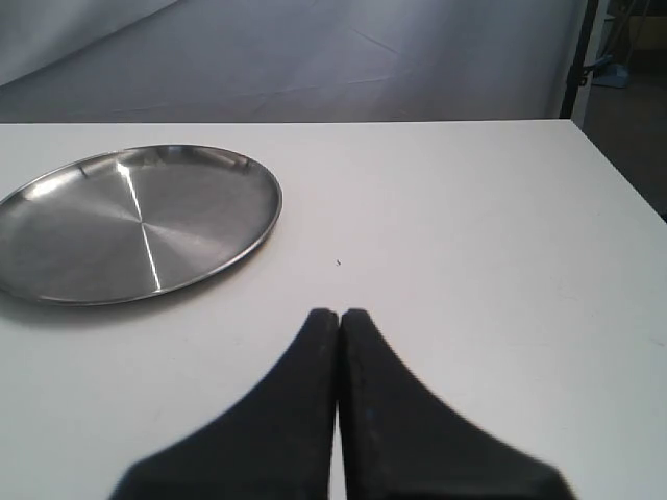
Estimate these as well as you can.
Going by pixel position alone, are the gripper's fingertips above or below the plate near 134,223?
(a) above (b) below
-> (b) below
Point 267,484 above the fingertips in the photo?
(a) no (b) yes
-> (a) no
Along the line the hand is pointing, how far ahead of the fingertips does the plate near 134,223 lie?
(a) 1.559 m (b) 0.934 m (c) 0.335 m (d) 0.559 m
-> (c) 0.335 m
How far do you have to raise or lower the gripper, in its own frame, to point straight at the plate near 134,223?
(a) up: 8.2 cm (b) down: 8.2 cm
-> (b) down: 8.2 cm
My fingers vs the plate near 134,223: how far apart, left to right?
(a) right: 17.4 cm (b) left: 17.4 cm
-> (b) left: 17.4 cm
